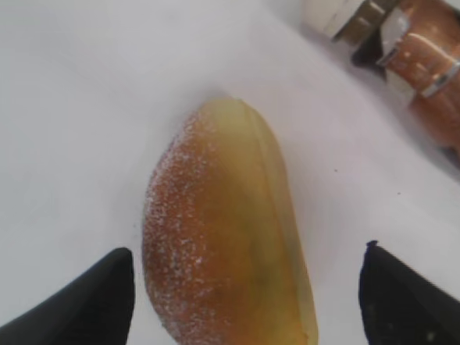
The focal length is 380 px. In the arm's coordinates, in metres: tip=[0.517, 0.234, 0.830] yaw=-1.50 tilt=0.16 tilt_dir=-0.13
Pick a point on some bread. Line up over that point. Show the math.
Bread: at (228, 247)
Where the gripper would land: (246, 263)
Gap right in the image: about -0.006 m
Gap up in the image: about 0.005 m
Image right, in the arm's axes = (cos(yaw), sin(yaw)) = (cos(-1.50), sin(-1.50)) = (0.071, -0.997)
Image up, in the arm's axes = (-sin(yaw), cos(yaw)) = (0.997, 0.071)
Move = gap right * image right + gap up * image up = -0.006 * (0.071, -0.997) + 0.005 * (0.997, 0.071) = (0.005, 0.006) m
Target = tip + move = (0.517, 0.234) + (0.005, 0.006) = (0.522, 0.240) m
Length of the move = sqrt(0.005^2 + 0.006^2) = 0.008 m
Lined up before moving (within 0.02 m)? 0.008 < 0.02, so yes
